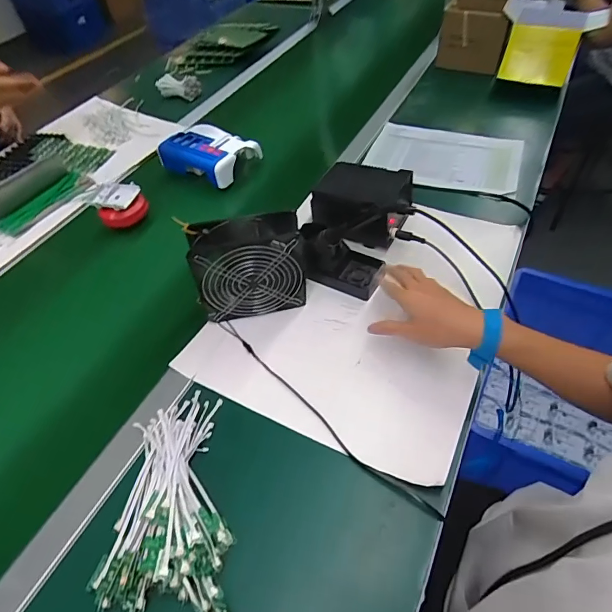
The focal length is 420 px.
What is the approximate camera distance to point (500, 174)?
757 millimetres

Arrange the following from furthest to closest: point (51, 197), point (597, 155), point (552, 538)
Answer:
point (597, 155) > point (51, 197) > point (552, 538)

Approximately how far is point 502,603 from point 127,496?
1.268ft

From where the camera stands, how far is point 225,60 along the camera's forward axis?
1219 millimetres

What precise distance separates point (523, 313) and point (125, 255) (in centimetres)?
77.0

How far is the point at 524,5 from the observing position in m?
0.958

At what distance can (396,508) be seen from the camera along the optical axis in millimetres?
453

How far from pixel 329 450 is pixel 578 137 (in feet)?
4.330

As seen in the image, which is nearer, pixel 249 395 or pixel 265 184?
pixel 249 395

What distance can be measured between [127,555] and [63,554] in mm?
91

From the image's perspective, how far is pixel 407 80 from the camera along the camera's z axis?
950 millimetres

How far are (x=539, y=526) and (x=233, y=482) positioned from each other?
0.308 metres

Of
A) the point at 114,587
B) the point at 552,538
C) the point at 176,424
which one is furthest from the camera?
the point at 176,424

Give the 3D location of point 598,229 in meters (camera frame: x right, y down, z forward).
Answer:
(1.107, -0.290, 1.586)

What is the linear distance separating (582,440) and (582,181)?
0.900 meters

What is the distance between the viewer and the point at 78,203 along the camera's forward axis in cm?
78.7

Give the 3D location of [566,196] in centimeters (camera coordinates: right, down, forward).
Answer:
(86.3, -36.5, 139.1)

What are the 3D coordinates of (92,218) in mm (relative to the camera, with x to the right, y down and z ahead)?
(-390, -159, 766)

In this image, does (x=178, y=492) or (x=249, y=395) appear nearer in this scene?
(x=178, y=492)

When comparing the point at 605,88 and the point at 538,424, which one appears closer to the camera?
the point at 538,424

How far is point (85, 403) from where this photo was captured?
2.192 feet

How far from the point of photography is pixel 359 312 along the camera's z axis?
2.019ft

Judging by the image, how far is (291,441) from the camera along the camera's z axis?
50.8cm
